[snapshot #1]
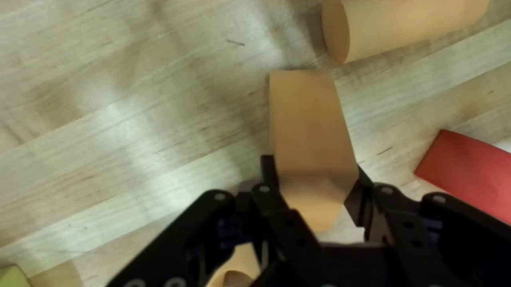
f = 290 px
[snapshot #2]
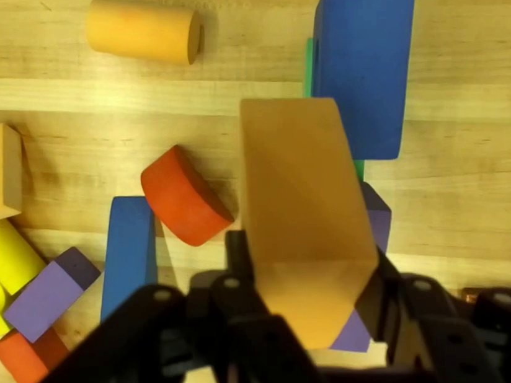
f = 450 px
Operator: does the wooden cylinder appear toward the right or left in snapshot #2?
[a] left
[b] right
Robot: a
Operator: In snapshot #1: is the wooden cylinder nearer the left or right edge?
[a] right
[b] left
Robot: a
